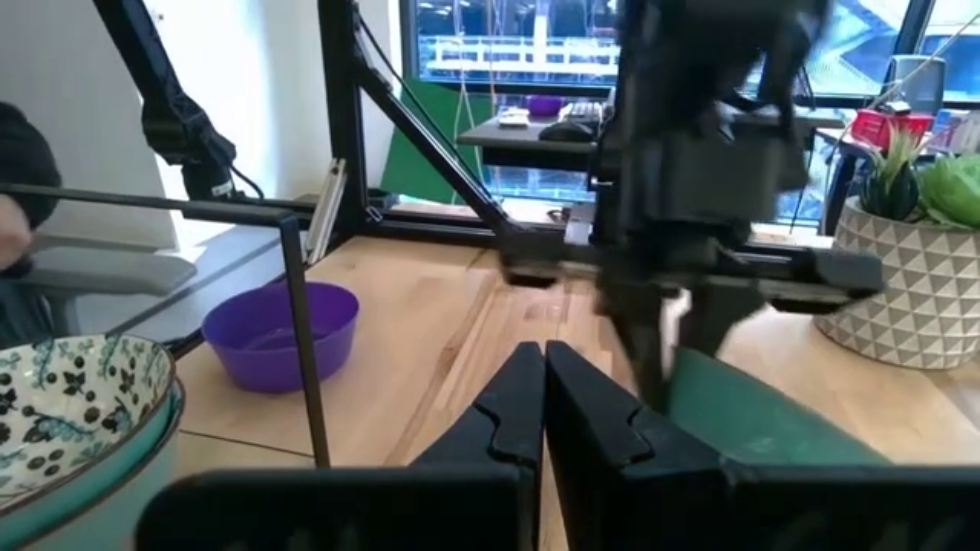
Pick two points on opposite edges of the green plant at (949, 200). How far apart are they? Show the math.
Physical size ~ 5.7 cm
Opposite edges: (949, 158), (949, 225)
Size in pixels = 225 - 158 = 67 px
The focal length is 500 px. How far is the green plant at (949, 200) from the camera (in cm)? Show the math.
Depth = focal length * physical size / size in pixels = 500 * 5.7 / 67 = 42.5 cm
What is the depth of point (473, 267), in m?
0.633
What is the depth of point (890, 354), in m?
0.441
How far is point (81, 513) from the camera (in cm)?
16.4
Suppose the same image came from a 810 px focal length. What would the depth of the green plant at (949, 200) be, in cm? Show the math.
Depth = focal length * physical size / size in pixels = 810 * 5.7 / 67 = 68.9 cm
